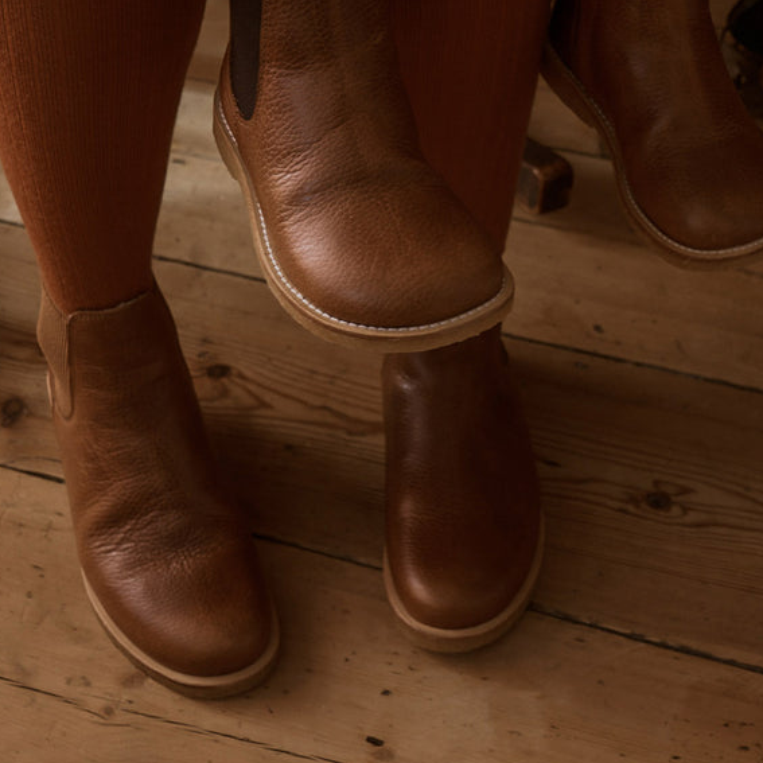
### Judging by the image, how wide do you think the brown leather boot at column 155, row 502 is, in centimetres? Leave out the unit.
8.7

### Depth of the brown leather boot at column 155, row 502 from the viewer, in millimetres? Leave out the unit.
971

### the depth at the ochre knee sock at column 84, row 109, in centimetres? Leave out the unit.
85.1

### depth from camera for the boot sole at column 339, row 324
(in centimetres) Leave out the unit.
80.8

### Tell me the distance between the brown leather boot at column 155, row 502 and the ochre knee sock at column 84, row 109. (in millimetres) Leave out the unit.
248

